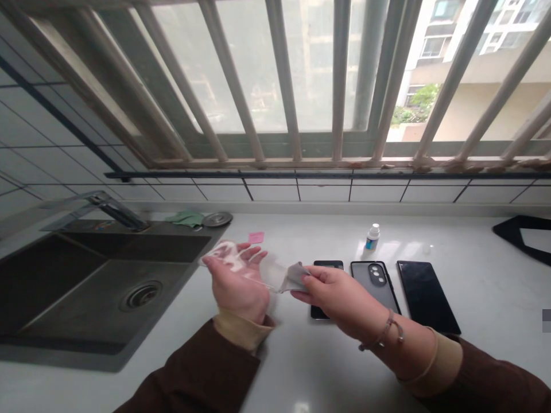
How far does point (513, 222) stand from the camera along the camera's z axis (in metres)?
0.372

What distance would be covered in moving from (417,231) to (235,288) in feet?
1.497

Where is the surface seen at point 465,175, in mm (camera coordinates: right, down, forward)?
(470, -104, 360)

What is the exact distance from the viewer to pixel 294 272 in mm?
327

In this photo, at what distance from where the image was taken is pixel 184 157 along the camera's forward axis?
21.92 inches

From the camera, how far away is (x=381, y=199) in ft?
1.582

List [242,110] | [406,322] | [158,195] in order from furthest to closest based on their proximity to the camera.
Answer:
[158,195]
[242,110]
[406,322]

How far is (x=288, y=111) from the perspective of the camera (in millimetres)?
381

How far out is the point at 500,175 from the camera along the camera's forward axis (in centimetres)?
33.5

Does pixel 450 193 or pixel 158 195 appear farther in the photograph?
pixel 158 195

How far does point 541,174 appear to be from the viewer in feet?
1.004

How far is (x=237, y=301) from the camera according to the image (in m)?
0.270

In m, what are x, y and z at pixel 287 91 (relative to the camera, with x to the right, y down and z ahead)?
(0.028, -0.289, 0.352)

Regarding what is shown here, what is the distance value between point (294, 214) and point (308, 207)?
5.4 centimetres

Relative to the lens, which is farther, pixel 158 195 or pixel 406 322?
pixel 158 195

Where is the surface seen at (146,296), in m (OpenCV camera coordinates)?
(-0.398, 0.391, 0.708)

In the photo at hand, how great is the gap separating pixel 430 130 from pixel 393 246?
0.359 metres

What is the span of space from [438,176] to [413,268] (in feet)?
1.007

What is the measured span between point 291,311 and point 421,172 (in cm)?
49.8

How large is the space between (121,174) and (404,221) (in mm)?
820

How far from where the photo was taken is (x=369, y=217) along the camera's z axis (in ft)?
1.611

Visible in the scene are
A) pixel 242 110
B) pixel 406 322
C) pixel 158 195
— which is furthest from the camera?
pixel 158 195
